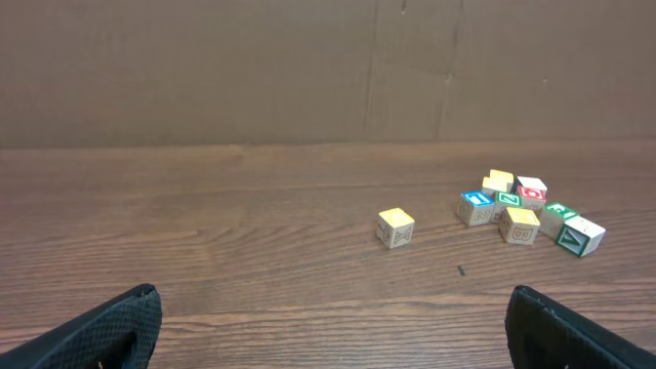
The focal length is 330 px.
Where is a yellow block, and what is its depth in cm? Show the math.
Position in the image: (523, 215)
Opposite edges: (510, 214), (536, 218)
Apparent span = sqrt((536 - 510)^2 + (218 - 214)^2) = 26 px
Real span ≈ 3.1 cm
Distance from the camera = focal length * real span / apparent span = 330 * 3.1 / 26 = 39.3 cm
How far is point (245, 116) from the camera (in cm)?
59.7
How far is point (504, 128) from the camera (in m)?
0.67
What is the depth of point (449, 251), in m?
0.37
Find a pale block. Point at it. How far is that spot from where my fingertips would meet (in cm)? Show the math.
Where the fingertips would meet: at (325, 303), depth ≈ 9.5 cm
Pale block: at (395, 220), depth ≈ 36.8 cm
Forward = object depth - fingertip depth = 36.8 - 9.5 = 27.3 cm
Right of the fingertips ≈ 7.4 cm
Down from the fingertips ≈ 0.5 cm
Straight-line distance = sqrt(forward^2 + right^2 + down^2) = sqrt(27.3^2 + 7.4^2 + 0.5^2) = 28.3 cm
